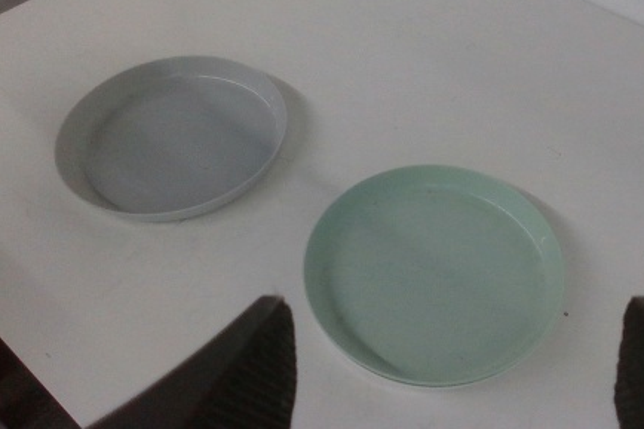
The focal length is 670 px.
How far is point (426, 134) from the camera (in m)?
0.585
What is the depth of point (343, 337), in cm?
45.1
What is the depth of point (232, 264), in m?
0.493
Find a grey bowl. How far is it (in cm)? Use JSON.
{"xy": [174, 135], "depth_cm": 58.0}
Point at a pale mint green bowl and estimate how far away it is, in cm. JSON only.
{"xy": [434, 269], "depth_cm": 49.0}
